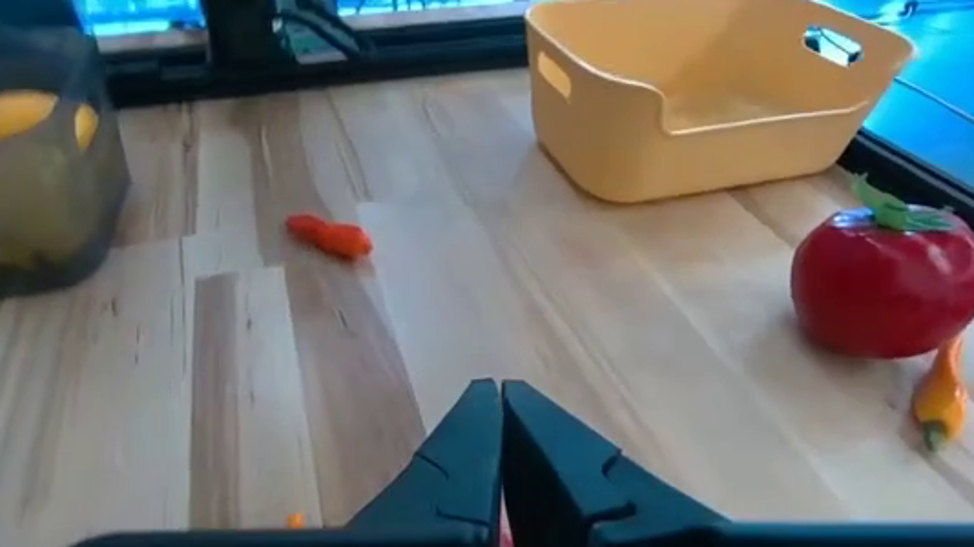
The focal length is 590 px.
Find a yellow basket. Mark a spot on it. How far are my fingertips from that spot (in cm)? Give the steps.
Where the fingertips would meet: pixel (510, 405), depth ≈ 10.9 cm
Yellow basket: pixel (706, 84), depth ≈ 44.3 cm
Ahead = object depth - fingertip depth = 44.3 - 10.9 = 33.4 cm
Right of the fingertips ≈ 18.1 cm
Down from the fingertips ≈ -18.5 cm
Distance = √(ahead² + right² + down²) = √(33.4² + 18.1² + (-18.5)²) = 42.3 cm
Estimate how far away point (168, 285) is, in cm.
29.1
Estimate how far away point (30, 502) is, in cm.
20.5
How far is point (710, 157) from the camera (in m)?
0.330
